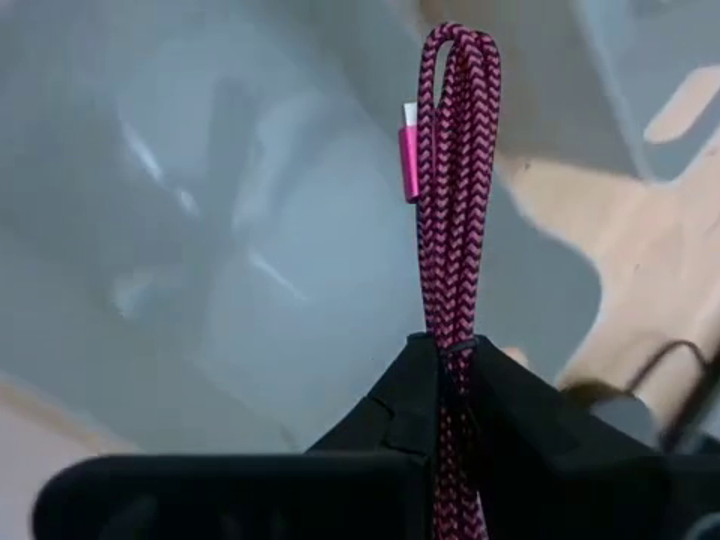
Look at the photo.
Operator: i need the depth for the point at (533, 269)
(in m)
Robot: 0.203 m.
Operator: i need the depth for the point at (350, 143)
(in m)
Robot: 0.206 m.
Operator: i need the depth for the point at (194, 203)
(in m)
Robot: 0.183 m.
